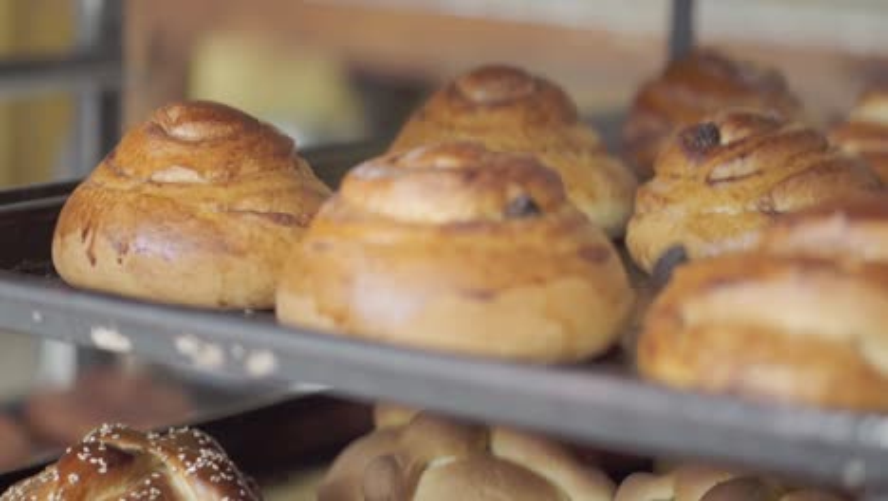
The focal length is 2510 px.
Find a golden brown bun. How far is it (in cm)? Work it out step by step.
Pixel: (460, 260)
Edge pixels: (300, 245), (627, 279)
Size in the image = √((627 − 300)² + (279 − 245)²) = 329 px
Actual size ≈ 11.2 cm
Distance from the camera = focal length × actual size / size in the image = 2510 × 11.2 / 329 = 85.4 cm
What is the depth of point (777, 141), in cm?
97.9
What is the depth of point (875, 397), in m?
0.79
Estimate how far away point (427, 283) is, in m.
0.84
